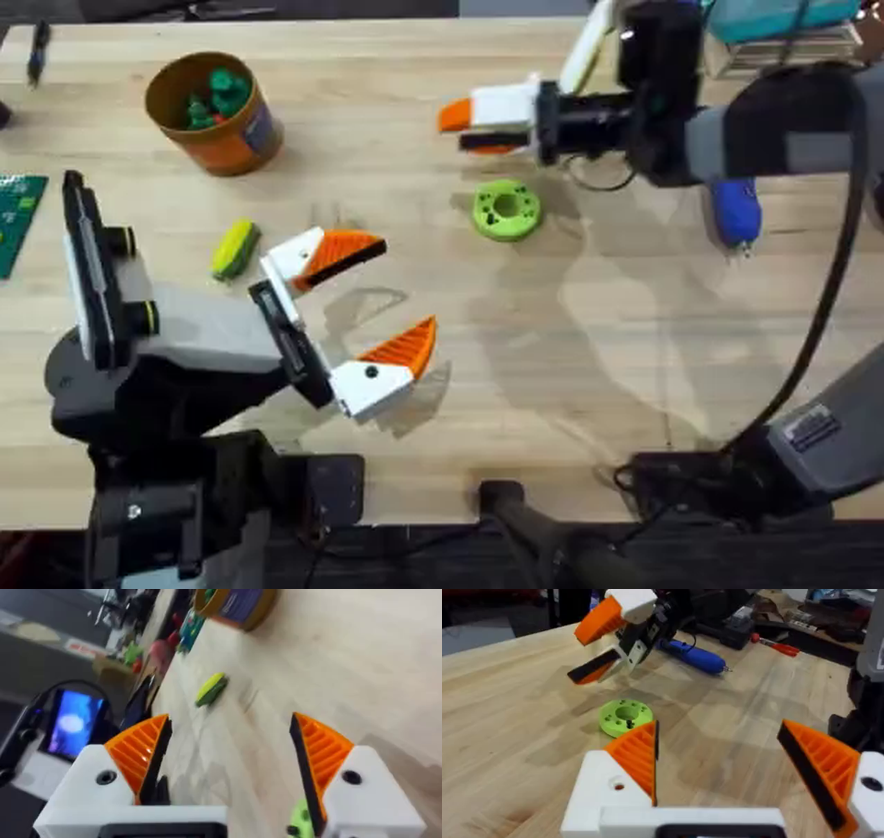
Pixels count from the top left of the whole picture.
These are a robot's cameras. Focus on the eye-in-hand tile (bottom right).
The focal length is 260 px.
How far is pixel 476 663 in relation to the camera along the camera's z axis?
500 millimetres

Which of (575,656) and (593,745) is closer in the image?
(593,745)

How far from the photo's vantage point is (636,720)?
0.409 meters

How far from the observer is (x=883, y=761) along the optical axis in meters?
0.120

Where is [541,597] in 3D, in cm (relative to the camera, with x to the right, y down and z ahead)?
(-131.0, -124.1, 276.9)

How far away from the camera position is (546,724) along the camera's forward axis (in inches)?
15.64

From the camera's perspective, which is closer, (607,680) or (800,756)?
(800,756)

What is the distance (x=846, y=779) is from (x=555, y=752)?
0.336 meters

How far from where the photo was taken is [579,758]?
0.355 meters

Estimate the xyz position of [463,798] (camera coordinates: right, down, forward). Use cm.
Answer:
(-22.2, 9.5, 28.3)

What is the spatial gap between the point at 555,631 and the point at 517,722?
37.9 cm

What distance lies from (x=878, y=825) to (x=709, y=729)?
36.5 centimetres

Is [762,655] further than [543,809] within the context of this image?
Yes

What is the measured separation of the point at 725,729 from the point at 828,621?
1616mm

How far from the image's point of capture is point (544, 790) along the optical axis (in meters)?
0.308

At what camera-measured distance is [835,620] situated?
1627 mm

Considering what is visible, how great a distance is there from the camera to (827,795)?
118mm
